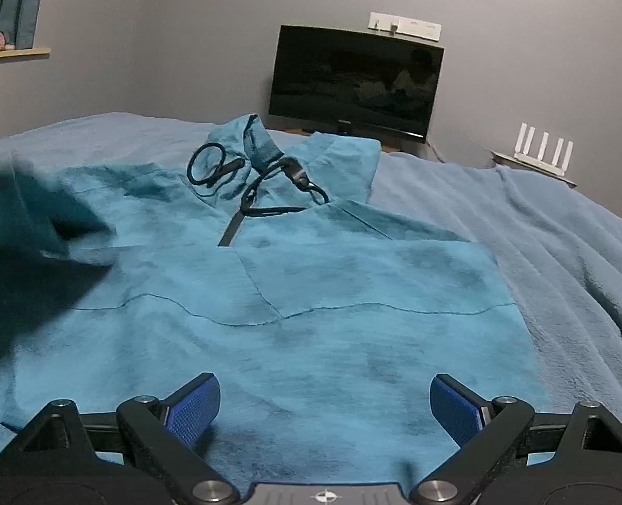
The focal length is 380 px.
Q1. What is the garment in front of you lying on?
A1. A soft, pale greyish-blue blanket.

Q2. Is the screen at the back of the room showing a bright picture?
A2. No, the screen is dark.

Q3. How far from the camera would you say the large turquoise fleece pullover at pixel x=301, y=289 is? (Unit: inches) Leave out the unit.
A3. 12.5

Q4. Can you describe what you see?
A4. A turquoise garment with dark elastic cords at its neck is spread out in front of my gripper, with a dark screen and a white device with upright antennas by the grey wall behind it.

